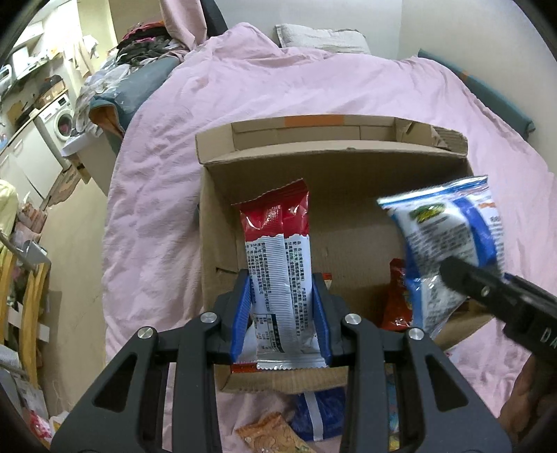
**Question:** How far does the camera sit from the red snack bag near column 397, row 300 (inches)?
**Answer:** 7.9 inches

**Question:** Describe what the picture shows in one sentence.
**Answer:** Black robotic grippers reach toward an open cardboard box on a pink-covered bed, with colorful shiny packets in and around it.

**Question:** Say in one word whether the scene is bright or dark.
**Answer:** Bright

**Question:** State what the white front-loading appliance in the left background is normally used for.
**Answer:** Washing clothes

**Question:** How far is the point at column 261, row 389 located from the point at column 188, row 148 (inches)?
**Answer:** 15.1 inches

